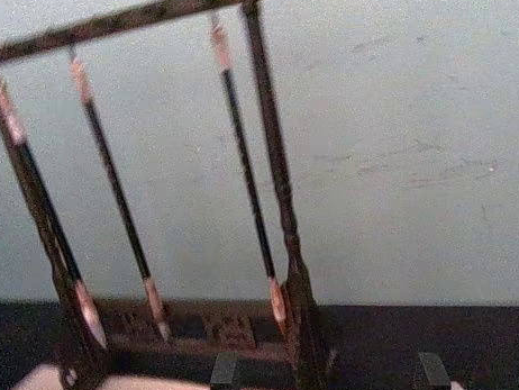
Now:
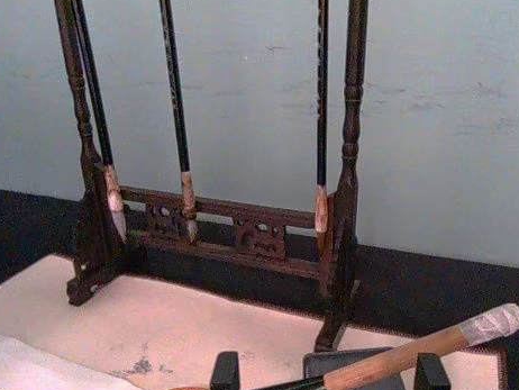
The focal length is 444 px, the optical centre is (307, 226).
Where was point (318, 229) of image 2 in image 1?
[278, 317]
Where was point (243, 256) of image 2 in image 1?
[216, 348]
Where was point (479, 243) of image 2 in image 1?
[452, 287]
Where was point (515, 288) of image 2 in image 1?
[492, 329]
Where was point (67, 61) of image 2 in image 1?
[24, 194]
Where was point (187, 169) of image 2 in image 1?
[148, 275]
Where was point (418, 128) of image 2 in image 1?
[370, 190]
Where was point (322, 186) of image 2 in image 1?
[273, 277]
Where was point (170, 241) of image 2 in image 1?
[148, 341]
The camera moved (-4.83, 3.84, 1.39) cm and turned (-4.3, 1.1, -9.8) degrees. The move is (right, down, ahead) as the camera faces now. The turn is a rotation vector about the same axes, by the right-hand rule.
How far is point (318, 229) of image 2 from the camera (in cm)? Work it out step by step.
Same point in image 1: (278, 317)
Lens distortion: small
Corrected for the turn = (278, 317) rotated by (4.3, -1.1, 9.8) degrees = (258, 276)
Disparity in x = 258 - 318 = -60 px
Pixels from centre = 258 - 307 = -49 px
Depth = (focal length * move right - pixels from centre * move ahead) / disparity = (444 * (-4.83) - (-49) * 1.39) / (-60) = (-2144.52 - (-68.11)) / (-60) = -2076.41 / (-60) = 34.6 cm
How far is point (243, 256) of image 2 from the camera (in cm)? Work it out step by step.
Same point in image 1: (216, 348)
Lens distortion: small
Corrected for the turn = (216, 348) rotated by (4.3, -1.1, 9.8) degrees = (192, 296)
Disparity in x = 192 - 243 = -51 px
Pixels from centre = 192 - 307 = -115 px
Depth = (focal length * move right - pixels from centre * move ahead) / disparity = (444 * (-4.83) - (-115) * 1.39) / (-51) = (-2144.52 - (-159.85)) / (-51) = -1984.67 / (-51) = 38.9 cm
